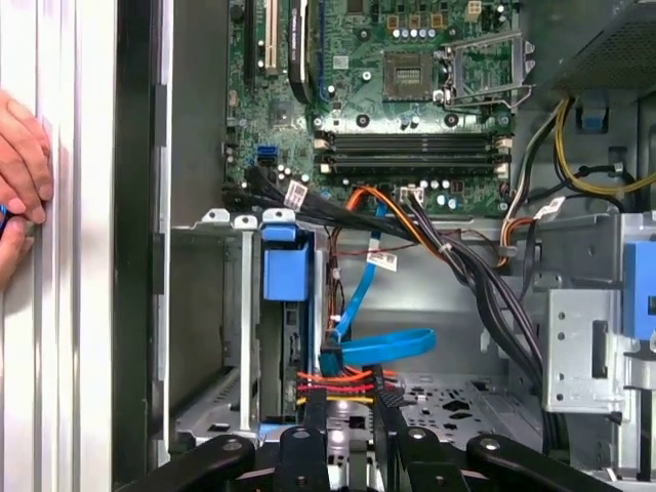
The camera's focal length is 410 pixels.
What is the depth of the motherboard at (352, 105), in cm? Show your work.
Actual span ~ 24.5 cm
Edge pixels: (227, 103), (512, 108)
Span in pixels = sqrt((512 - 227)**2 + (108 - 103)**2) = 285 px
Depth = focal length * actual span / span in pixels = 410 * 24.5 / 285 = 35.2 cm
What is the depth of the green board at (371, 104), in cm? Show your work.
Actual span ~ 23.9 cm
Edge pixels: (228, 100), (506, 109)
Span in pixels = sqrt((506 - 228)**2 + (109 - 100)**2) = 278 px
Depth = focal length * actual span / span in pixels = 410 * 23.9 / 278 = 35.2 cm
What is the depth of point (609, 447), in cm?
20.4
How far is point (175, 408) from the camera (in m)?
0.245
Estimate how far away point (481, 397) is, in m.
0.309
